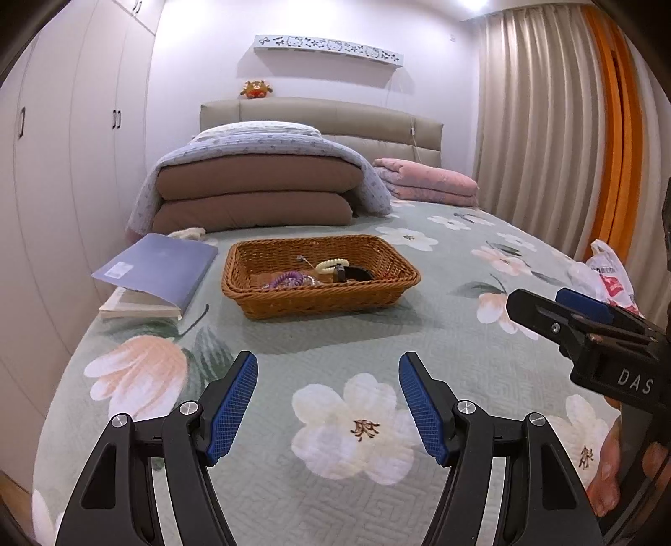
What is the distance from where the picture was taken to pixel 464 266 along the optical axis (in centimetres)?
59.3

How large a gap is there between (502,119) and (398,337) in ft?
7.589

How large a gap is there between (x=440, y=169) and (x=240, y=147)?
129.7cm

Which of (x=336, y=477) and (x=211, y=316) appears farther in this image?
(x=211, y=316)

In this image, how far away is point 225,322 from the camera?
0.357 metres

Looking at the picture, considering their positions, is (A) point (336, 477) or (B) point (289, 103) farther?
(B) point (289, 103)

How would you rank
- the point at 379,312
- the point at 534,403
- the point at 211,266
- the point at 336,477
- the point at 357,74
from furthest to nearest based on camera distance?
the point at 357,74 > the point at 211,266 > the point at 379,312 > the point at 534,403 > the point at 336,477

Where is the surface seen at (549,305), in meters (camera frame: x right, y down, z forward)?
(0.114, 0.010, 0.099)

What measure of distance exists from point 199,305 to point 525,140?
2331 mm

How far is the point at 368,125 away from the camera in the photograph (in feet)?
5.438

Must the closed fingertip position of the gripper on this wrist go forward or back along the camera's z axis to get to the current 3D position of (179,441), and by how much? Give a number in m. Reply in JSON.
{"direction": "back", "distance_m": 0.073}

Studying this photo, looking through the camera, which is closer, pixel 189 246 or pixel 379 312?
pixel 379 312

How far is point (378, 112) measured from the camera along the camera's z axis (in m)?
1.639

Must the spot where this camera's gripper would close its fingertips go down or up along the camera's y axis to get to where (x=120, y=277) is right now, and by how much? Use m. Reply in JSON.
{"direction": "up", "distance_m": 0.050}

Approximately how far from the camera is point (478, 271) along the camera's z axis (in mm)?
571

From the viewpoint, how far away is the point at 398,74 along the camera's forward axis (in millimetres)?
1610

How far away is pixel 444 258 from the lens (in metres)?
0.626

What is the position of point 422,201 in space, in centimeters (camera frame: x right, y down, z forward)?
(54.7, -51.1, 141.8)

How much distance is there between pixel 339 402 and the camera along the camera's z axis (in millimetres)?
255

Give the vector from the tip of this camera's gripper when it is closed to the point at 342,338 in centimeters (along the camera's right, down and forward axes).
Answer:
(1.7, 3.4, 21.4)

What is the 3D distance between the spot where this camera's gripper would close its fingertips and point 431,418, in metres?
0.065

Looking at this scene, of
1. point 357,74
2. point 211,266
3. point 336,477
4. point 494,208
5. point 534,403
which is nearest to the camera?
point 336,477

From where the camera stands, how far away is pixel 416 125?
67.88 inches

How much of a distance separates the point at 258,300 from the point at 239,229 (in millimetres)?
476

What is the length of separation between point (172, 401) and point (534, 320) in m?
0.326

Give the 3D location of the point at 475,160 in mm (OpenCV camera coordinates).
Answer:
(1413, -1232, 2007)

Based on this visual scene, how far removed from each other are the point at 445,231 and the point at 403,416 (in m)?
0.801
